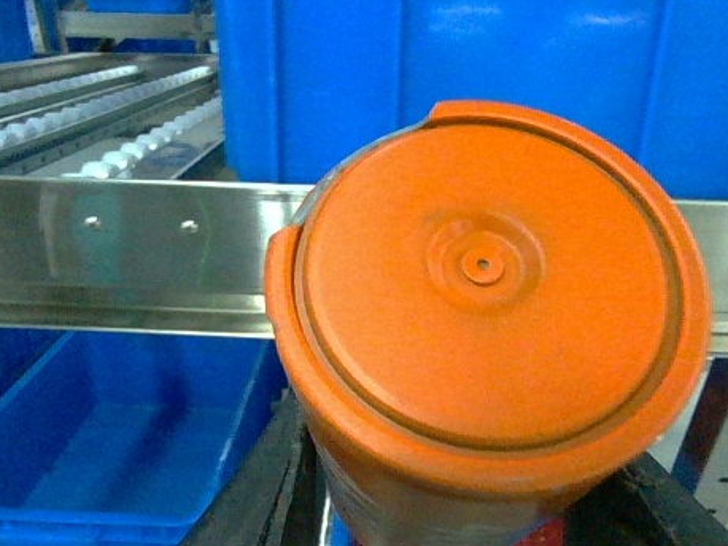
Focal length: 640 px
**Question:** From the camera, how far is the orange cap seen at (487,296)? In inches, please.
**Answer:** 2.5 inches

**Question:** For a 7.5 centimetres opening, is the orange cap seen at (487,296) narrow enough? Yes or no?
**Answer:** Yes

